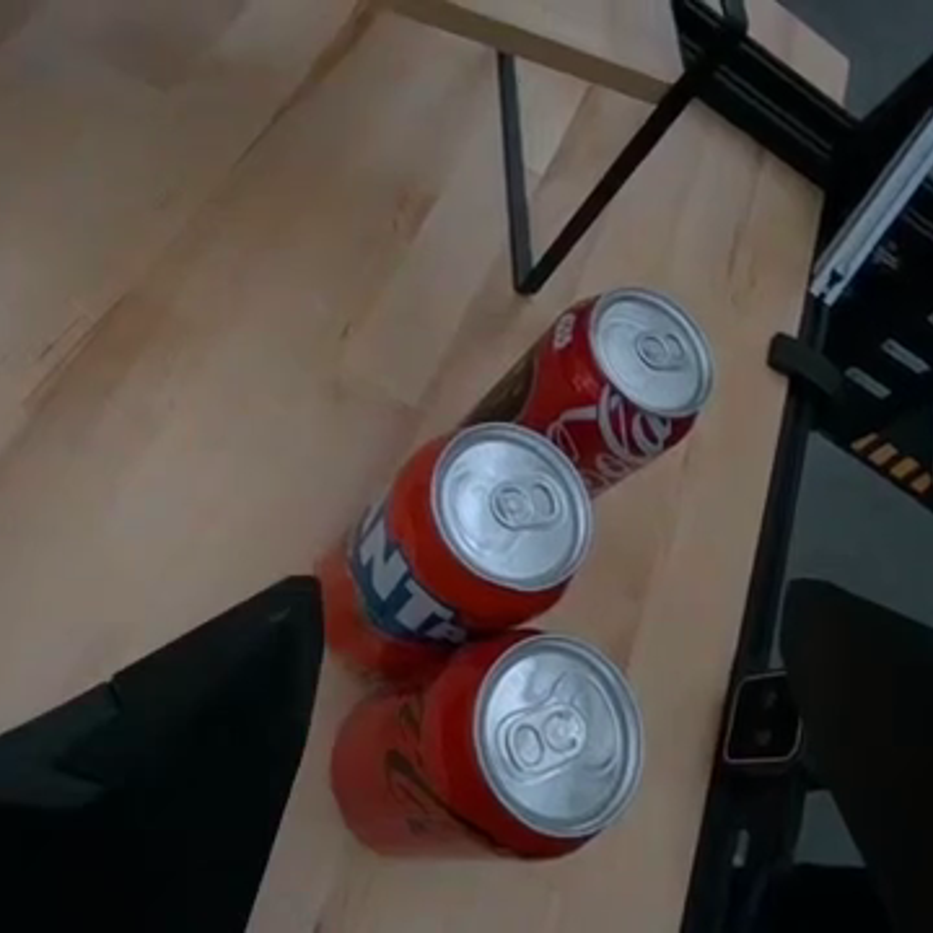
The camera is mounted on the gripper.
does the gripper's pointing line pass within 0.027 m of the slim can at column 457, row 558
nope
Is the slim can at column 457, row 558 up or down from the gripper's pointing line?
down
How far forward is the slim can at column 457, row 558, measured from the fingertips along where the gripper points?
0.122 m
